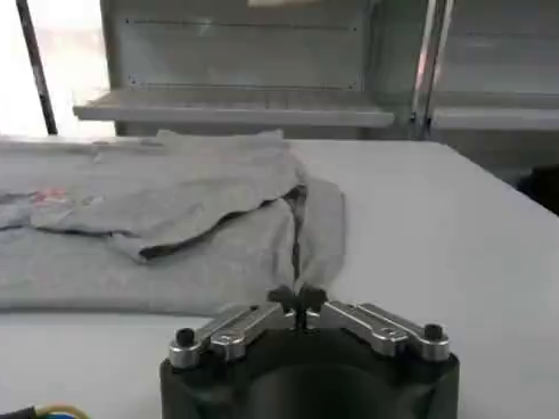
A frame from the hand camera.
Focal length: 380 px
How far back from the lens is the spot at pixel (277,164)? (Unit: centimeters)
45.0 cm
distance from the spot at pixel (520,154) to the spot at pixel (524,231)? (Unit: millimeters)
1420 mm
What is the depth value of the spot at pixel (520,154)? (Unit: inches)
58.7 in
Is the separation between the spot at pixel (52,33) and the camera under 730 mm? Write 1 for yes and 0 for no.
0
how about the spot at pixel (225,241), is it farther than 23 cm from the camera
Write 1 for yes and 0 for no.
1
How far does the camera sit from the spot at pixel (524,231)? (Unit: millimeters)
319 mm
